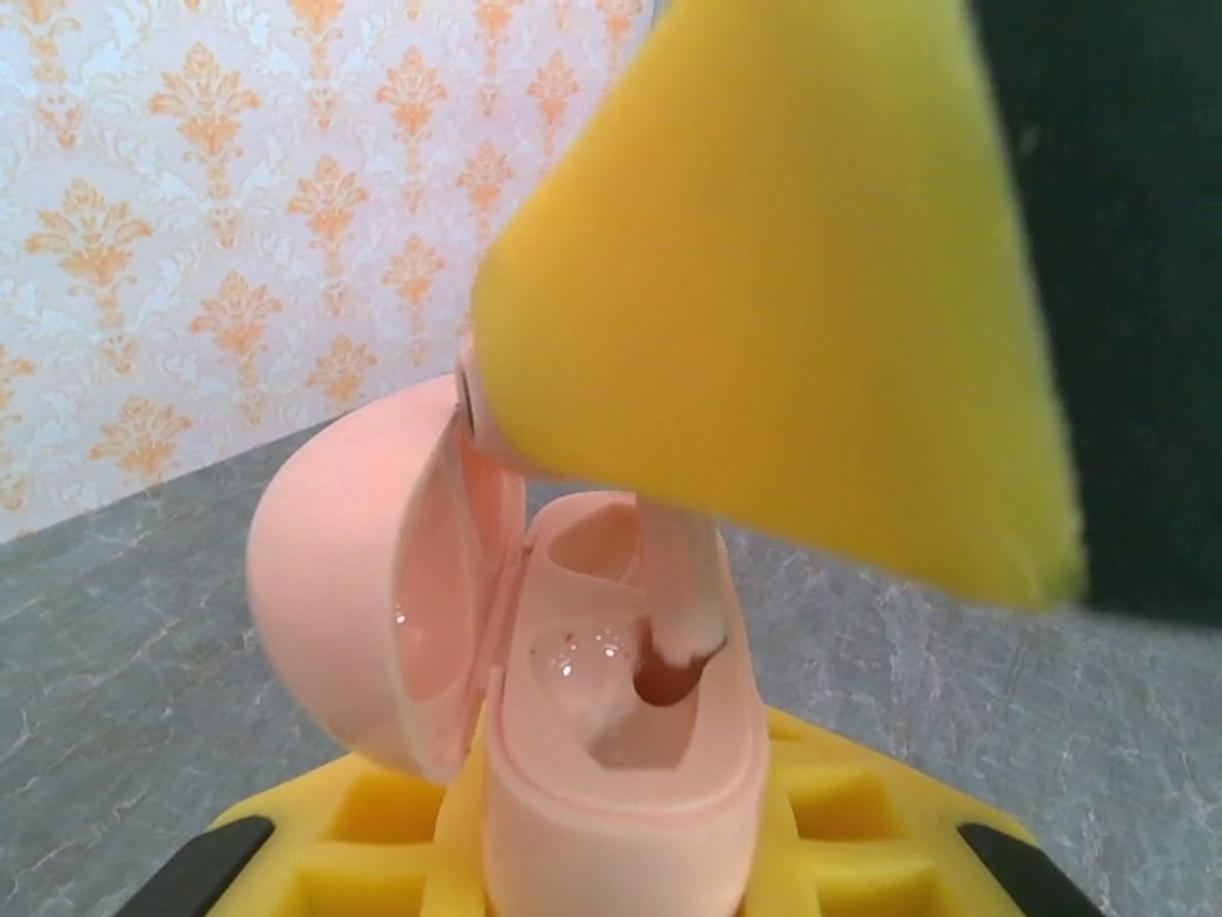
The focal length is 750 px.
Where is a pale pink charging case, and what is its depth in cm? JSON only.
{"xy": [371, 658], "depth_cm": 5.5}
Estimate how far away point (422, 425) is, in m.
0.064
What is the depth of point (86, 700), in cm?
34.3
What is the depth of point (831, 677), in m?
0.413
